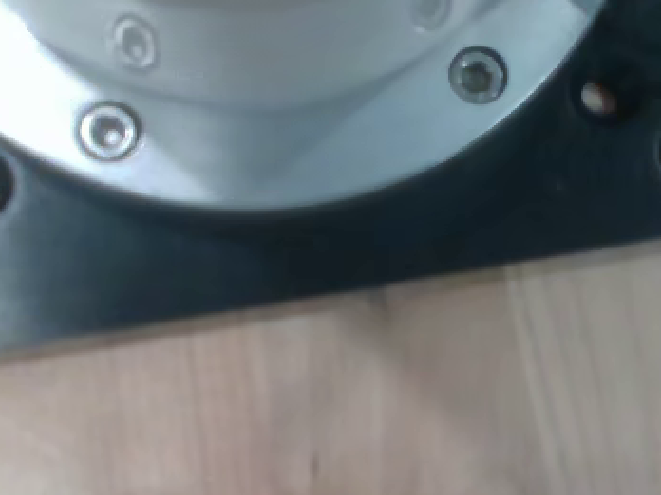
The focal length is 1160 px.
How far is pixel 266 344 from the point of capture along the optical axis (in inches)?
7.14

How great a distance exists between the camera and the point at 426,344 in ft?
0.60

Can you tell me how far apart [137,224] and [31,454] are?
0.04 metres

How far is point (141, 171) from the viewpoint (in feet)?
0.54

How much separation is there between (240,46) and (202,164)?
4.6 cm

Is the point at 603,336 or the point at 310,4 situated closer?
the point at 310,4

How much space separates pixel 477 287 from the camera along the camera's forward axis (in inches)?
7.23

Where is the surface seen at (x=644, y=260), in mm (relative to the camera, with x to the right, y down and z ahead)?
(51, 2, 185)

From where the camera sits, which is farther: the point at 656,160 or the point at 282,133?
the point at 656,160

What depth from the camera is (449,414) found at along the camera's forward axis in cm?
18.1

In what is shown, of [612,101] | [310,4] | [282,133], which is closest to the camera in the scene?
[310,4]

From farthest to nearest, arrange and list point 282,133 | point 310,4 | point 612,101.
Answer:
point 612,101 > point 282,133 > point 310,4

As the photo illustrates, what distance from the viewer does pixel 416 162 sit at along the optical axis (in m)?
0.16

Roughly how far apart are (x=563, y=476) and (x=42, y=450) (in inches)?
3.16

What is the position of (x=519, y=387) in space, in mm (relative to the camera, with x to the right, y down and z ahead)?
(30, 22, 182)

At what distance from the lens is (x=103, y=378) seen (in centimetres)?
18.0

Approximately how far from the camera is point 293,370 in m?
0.18

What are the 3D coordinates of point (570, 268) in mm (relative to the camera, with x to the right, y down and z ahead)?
(39, 3, 185)

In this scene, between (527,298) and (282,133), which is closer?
(282,133)

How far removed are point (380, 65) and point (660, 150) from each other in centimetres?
7.4

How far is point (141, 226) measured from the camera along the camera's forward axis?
0.17m

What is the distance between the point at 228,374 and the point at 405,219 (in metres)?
0.04
